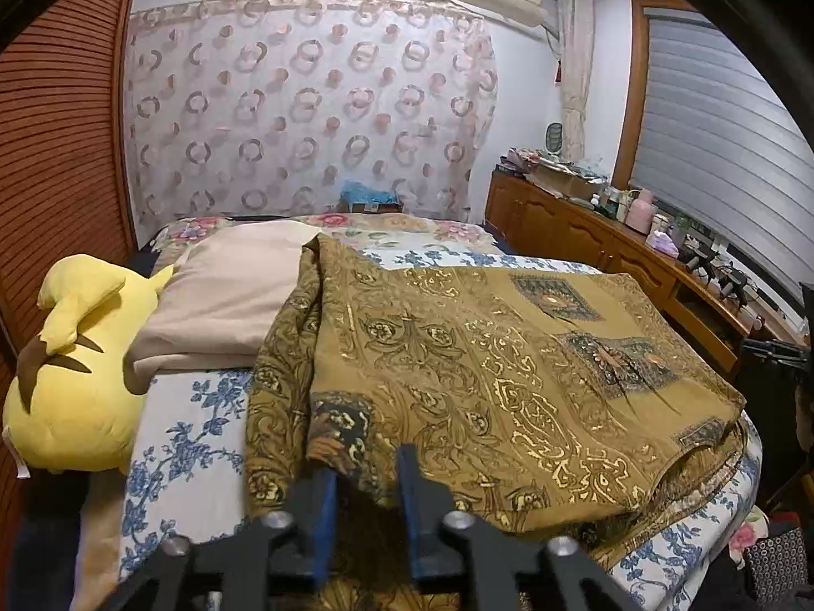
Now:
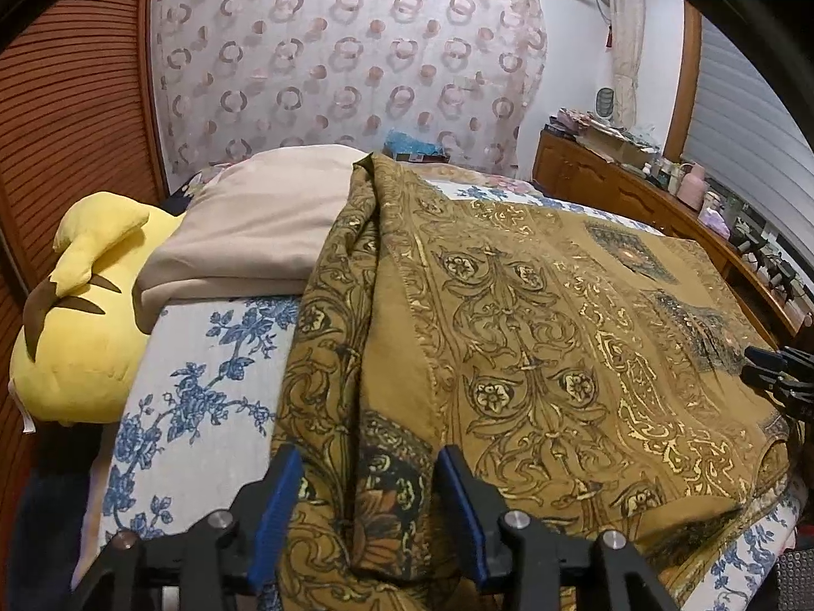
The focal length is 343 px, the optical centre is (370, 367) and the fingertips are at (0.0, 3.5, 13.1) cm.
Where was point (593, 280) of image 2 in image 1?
[503, 333]
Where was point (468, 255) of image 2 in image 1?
[388, 321]
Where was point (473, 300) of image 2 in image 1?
[389, 355]
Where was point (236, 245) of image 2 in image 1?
[208, 326]
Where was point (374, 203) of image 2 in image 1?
[319, 285]
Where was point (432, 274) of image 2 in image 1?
[358, 337]
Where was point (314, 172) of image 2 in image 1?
[270, 252]
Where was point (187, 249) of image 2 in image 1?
[169, 328]
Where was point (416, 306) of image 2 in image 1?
[345, 357]
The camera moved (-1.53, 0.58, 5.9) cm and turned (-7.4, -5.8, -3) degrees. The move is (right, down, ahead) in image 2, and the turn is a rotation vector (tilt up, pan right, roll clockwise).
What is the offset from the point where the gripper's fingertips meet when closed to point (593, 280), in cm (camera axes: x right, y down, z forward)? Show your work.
Same point in image 1: (503, 333)
Lens distortion: too large to triangulate
Depth by eye ≈ 20.7 cm
Right of the camera ≈ 16.4 cm
Down from the camera ≈ -6.4 cm
Offset = (right, down, depth) - fingertips = (16.4, -6.4, 20.7) - (0.0, 3.5, 13.1) = (16.4, -9.9, 7.6) cm
Between the fingers? no
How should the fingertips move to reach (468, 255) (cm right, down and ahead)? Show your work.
Same point in image 1: (388, 321)
Lens distortion: too large to triangulate
Depth by eye ≈ 19.0 cm
Right of the camera ≈ 5.8 cm
Down from the camera ≈ -6.7 cm
Offset = (right, down, depth) - fingertips = (5.8, -6.7, 19.0) - (0.0, 3.5, 13.1) = (5.8, -10.2, 5.9) cm
Between the fingers? no
